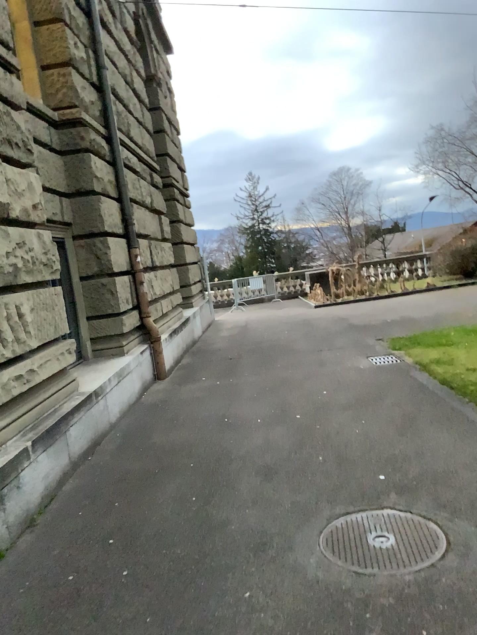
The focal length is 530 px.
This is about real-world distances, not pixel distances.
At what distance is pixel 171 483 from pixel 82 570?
109cm

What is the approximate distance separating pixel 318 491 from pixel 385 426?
1.30 metres

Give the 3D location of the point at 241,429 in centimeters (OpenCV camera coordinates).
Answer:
(3, 110, 492)

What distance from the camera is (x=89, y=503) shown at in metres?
3.58

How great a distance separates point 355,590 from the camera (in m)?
2.38

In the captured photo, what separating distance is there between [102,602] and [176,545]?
545 mm

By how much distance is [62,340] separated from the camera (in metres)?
4.76

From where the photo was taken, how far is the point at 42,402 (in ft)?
13.6

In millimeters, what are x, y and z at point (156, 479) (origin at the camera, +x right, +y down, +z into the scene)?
(-597, 1245, 3910)

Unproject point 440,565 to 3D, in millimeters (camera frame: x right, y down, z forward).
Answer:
(956, 1207, 2500)

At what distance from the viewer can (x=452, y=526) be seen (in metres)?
2.83

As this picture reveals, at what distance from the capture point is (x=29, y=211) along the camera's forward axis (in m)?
4.38

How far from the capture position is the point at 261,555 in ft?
9.03

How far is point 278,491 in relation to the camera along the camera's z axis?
138 inches

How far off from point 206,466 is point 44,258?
2.23 m

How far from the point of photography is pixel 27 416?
3.88 m
